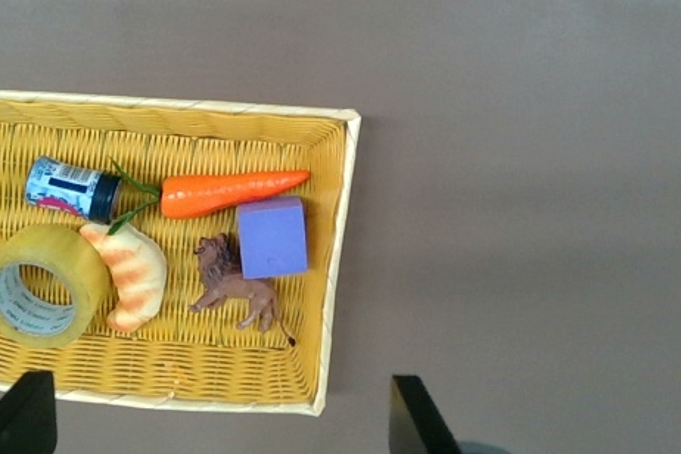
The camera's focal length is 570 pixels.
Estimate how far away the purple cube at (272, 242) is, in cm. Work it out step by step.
True size ~ 6.9 cm
Edges: (269, 199), (276, 275)
Size in pixels = sqrt((276 - 269)**2 + (275 - 199)**2) = 76 px
Distance from the camera = focal length * true size / size in pixels = 570 * 6.9 / 76 = 51.8 cm
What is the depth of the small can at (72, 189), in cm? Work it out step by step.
True size ~ 8.2 cm
Edges: (29, 178), (117, 201)
Size in pixels = sqrt((117 - 29)**2 + (201 - 178)**2) = 91 px
Distance from the camera = focal length * true size / size in pixels = 570 * 8.2 / 91 = 51.4 cm
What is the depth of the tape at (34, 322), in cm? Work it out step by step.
True size ~ 12.0 cm
Edges: (0, 331), (87, 244)
Size in pixels = sqrt((87 - 0)**2 + (331 - 244)**2) = 123 px
Distance from the camera = focal length * true size / size in pixels = 570 * 12.0 / 123 = 55.6 cm
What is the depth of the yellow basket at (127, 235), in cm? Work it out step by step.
True size ~ 28.8 cm
Edges: (119, 403), (135, 98)
Size in pixels = sqrt((135 - 119)**2 + (403 - 98)**2) = 305 px
Distance from the camera = focal length * true size / size in pixels = 570 * 28.8 / 305 = 53.8 cm
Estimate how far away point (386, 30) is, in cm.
53.7
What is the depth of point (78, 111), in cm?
50.4
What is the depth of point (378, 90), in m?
0.548
